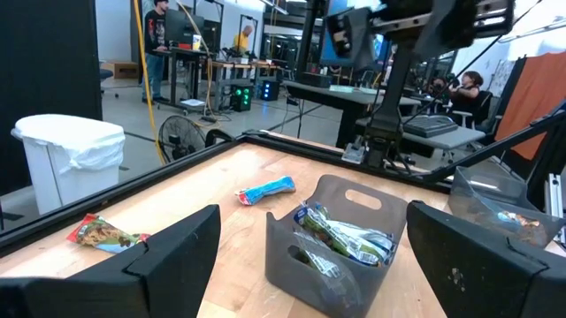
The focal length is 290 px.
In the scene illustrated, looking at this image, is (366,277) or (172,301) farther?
(366,277)

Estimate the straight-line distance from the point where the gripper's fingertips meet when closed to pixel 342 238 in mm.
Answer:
281

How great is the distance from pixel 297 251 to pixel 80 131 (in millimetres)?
1495

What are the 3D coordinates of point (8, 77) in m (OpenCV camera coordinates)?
(-1.477, -0.454, 1.513)

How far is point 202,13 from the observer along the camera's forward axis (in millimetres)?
4772

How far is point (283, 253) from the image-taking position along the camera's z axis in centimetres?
30.9

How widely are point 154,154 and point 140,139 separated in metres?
0.461

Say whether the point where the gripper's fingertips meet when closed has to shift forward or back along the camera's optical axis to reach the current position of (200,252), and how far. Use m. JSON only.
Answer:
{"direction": "back", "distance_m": 0.023}

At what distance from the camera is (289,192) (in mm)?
570

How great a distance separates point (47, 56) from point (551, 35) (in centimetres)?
578.7

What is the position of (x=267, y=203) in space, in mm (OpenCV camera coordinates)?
(-32, 74, 511)

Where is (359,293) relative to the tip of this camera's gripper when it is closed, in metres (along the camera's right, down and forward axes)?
(0.061, 0.107, 0.164)

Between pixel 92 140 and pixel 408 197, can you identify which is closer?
pixel 408 197

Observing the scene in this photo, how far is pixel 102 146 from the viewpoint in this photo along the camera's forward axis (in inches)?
54.02

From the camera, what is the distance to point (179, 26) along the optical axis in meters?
4.098

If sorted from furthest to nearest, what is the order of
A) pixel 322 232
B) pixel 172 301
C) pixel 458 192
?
pixel 458 192 → pixel 322 232 → pixel 172 301

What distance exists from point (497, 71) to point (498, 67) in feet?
0.223

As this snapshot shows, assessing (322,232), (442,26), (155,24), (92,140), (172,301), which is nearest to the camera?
(172,301)

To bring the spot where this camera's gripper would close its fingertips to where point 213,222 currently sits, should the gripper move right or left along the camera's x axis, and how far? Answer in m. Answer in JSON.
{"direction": "left", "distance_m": 0.035}

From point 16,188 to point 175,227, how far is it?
7.773ft

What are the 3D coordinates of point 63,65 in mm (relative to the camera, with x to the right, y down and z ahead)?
(-1369, -595, 1743)

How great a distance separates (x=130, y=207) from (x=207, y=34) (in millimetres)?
4690

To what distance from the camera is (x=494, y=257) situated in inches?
2.62

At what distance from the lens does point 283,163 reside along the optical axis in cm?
71.4

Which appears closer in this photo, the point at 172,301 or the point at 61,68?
the point at 172,301

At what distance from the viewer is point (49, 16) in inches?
64.11

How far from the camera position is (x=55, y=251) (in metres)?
0.325
